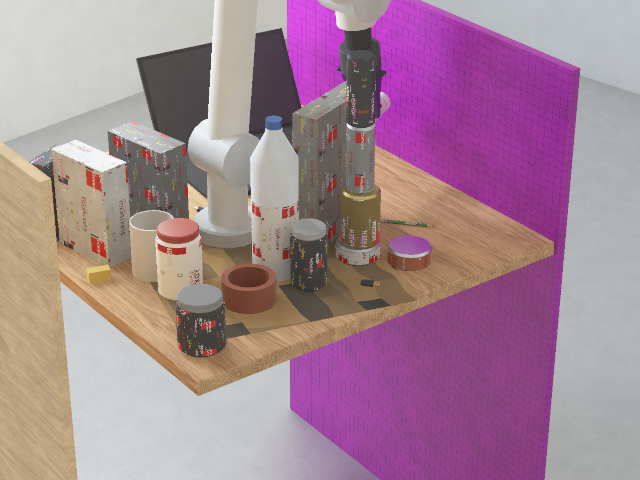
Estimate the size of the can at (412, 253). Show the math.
Physical size: about 8.3 cm
Edge pixels: (387, 253), (431, 253)
Apparent size = 431 - 387 = 44 px
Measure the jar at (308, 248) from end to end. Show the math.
Physical size: about 13.4 cm
Edge pixels: (308, 218), (308, 291)
Apparent size = 291 - 218 = 73 px
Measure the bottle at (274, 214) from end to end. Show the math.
Physical size: about 29.7 cm
Edge pixels: (274, 116), (274, 271)
Apparent size = 271 - 116 = 155 px
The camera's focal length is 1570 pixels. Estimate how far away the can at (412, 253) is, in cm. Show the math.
Distance from the camera = focal length * physical size / apparent size = 1570 * 8.3 / 44 = 296.2 cm
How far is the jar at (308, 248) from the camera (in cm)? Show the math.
Distance from the camera = focal length * physical size / apparent size = 1570 * 13.4 / 73 = 288.2 cm
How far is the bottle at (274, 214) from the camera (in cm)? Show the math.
Distance from the camera = focal length * physical size / apparent size = 1570 * 29.7 / 155 = 300.8 cm
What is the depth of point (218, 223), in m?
3.037
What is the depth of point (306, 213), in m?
2.988
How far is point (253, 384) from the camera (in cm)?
421.0
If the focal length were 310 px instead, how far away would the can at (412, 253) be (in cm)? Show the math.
Distance from the camera = focal length * physical size / apparent size = 310 * 8.3 / 44 = 58.5 cm
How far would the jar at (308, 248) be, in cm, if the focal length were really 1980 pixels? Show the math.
Distance from the camera = focal length * physical size / apparent size = 1980 * 13.4 / 73 = 363.5 cm
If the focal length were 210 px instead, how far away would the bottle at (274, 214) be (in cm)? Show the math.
Distance from the camera = focal length * physical size / apparent size = 210 * 29.7 / 155 = 40.2 cm
